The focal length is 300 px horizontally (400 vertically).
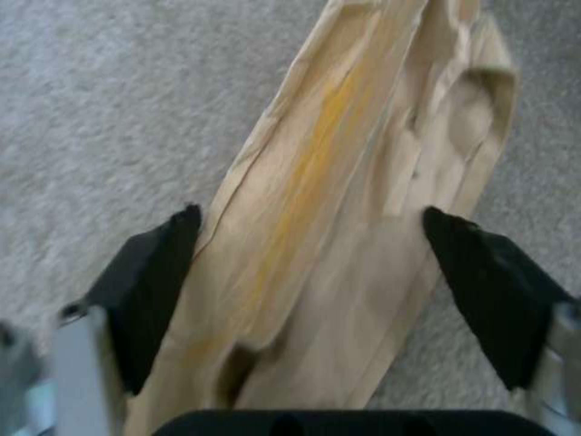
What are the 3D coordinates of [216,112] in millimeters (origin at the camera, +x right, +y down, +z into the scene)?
(-42, -45, 166)

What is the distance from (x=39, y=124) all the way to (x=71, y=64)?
33 mm

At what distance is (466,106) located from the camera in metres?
0.163

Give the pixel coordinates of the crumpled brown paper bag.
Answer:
(338, 200)

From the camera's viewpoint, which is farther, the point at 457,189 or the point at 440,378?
the point at 457,189

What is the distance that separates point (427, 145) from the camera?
6.11 inches

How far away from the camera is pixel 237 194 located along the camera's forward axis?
0.150m

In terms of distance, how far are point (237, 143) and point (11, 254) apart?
12.3 cm

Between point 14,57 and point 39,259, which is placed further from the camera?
point 14,57

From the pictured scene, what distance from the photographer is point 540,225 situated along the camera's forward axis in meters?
0.149

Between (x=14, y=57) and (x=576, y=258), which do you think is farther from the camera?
(x=14, y=57)

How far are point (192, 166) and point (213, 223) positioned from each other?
0.098 ft

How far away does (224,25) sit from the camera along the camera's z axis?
0.180m

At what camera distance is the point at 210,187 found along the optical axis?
15.5 centimetres

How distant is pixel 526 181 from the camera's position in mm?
155

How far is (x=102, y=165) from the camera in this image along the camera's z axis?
0.160 meters

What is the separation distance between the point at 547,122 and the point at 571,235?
4.9 cm

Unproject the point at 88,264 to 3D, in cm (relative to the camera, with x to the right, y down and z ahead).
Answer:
(-10.2, 1.7, 14.7)
